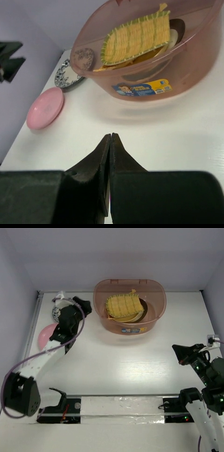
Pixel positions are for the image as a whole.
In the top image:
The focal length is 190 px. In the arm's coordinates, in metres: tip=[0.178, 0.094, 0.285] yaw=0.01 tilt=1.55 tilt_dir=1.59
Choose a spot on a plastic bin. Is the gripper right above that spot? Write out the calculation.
Plastic bin: at (197, 56)
Where the gripper would land: (192, 203)
Offset right in the image ≈ 0.096 m
Offset up in the image ≈ 0.241 m
Image right, in the arm's axes = (cos(yaw), sin(yaw)) = (cos(0.01), sin(0.01)) = (1.000, 0.010)
Image up, in the arm's axes = (-sin(yaw), cos(yaw)) = (-0.010, 1.000)
Move = offset right × image right + offset up × image up = 0.096 × (1.000, 0.010) + 0.241 × (-0.010, 1.000) = (0.094, 0.242) m
Target = tip + move = (0.178, 0.094) + (0.094, 0.242) = (0.272, 0.336) m
Distance to move = √(0.094² + 0.242²) = 0.260 m
Lined up (within 0.02 m)? 0.260 ≥ 0.02, so no
